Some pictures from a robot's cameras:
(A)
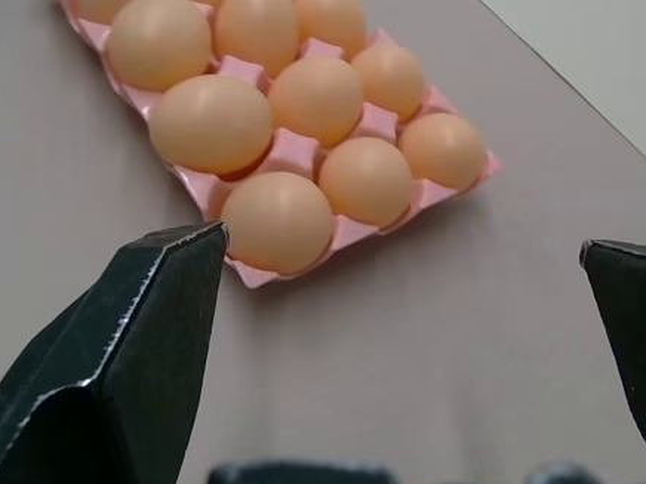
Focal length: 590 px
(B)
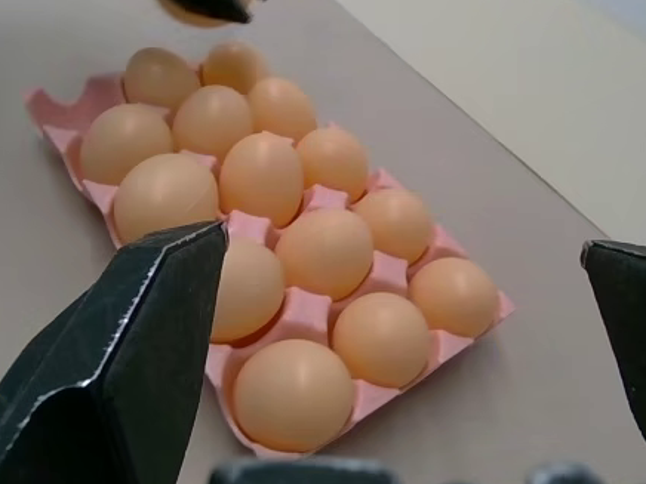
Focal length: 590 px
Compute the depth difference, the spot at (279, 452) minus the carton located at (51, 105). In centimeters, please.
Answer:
About -10 cm.
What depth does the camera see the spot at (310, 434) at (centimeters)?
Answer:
About 21 cm.
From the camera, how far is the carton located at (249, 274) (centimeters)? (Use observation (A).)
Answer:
About 21 cm.
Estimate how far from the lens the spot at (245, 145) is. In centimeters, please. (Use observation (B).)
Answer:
About 28 cm.
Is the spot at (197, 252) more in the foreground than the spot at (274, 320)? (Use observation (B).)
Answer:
Yes.
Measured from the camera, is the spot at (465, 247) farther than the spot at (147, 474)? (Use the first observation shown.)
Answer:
Yes.
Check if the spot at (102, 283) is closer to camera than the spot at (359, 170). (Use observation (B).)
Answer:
Yes.
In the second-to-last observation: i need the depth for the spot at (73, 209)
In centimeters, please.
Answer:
About 24 cm.
